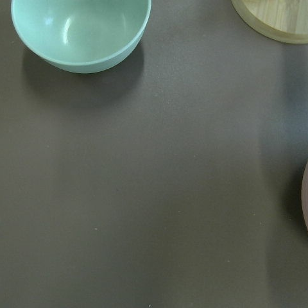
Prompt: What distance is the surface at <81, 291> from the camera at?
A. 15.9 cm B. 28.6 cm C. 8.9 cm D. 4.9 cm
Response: B. 28.6 cm

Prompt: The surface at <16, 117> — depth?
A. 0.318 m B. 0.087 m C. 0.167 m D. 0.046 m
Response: A. 0.318 m

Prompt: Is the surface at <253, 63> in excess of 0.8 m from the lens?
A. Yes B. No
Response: B. No

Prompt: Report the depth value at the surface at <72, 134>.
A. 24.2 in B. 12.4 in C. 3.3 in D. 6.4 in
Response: B. 12.4 in

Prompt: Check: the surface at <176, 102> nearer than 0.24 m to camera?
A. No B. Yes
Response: A. No

